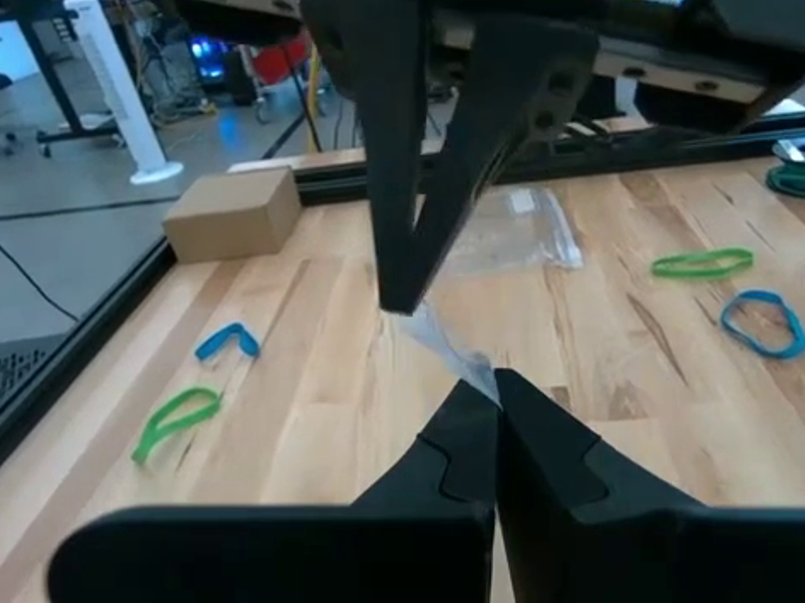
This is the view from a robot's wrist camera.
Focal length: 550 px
For the cardboard box located at (x=232, y=217), the width is 13.4 cm.
The camera's distance to the cardboard box located at (x=232, y=217) comes out to 51.9 cm.
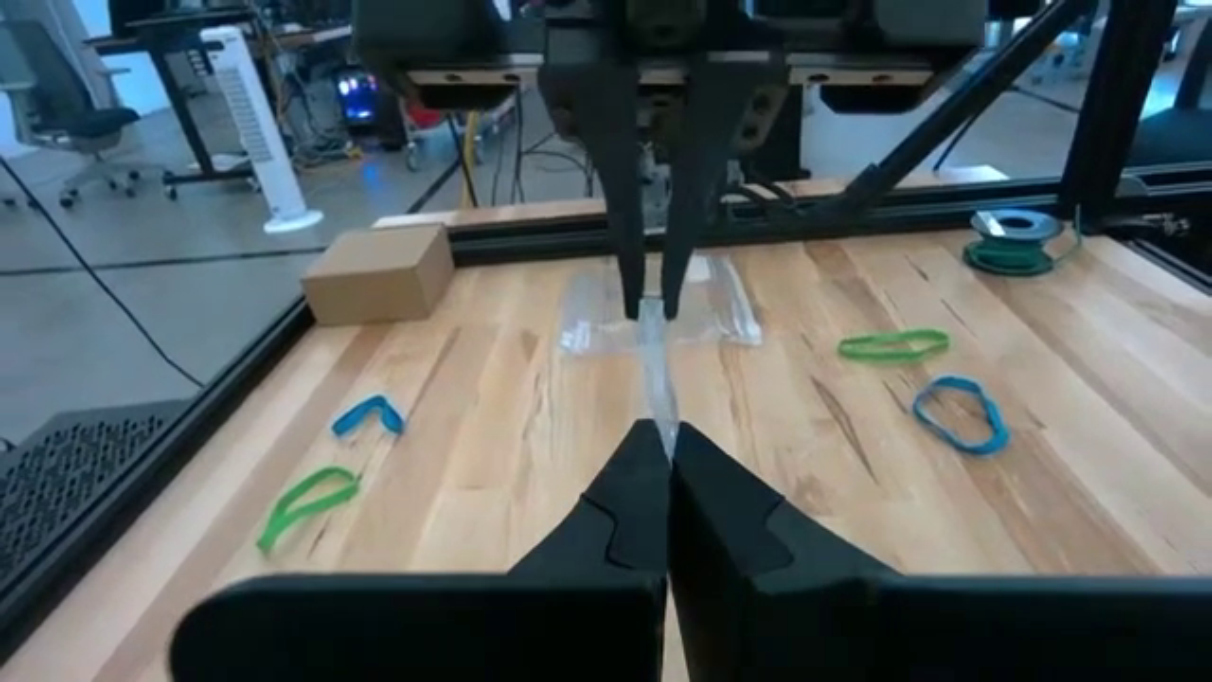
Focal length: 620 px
The camera's distance to the cardboard box located at (x=375, y=281) comes out to 52.9 cm.
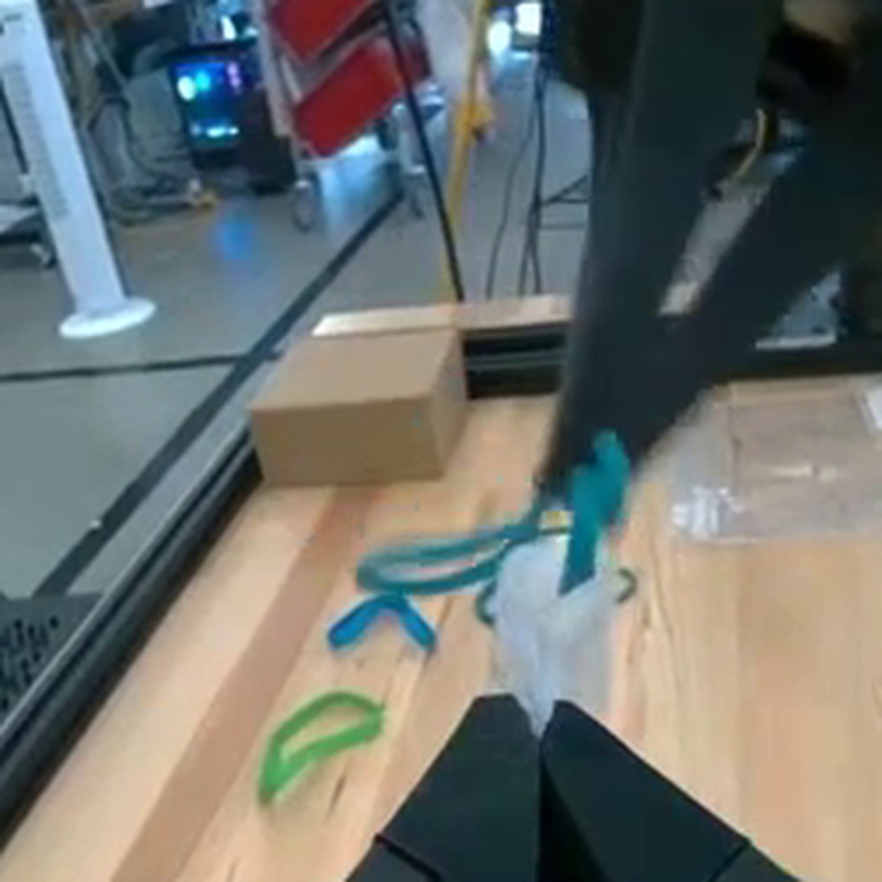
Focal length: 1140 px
The camera's distance to the cardboard box located at (x=362, y=407) comes out to 62.2 cm.
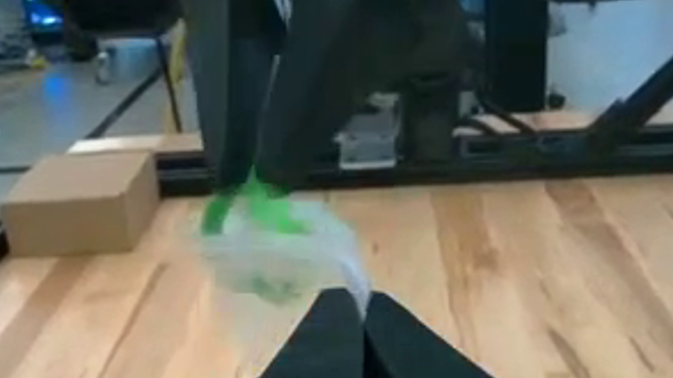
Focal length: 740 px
The camera's distance to the cardboard box located at (x=76, y=211) comes out to 59.8 cm.
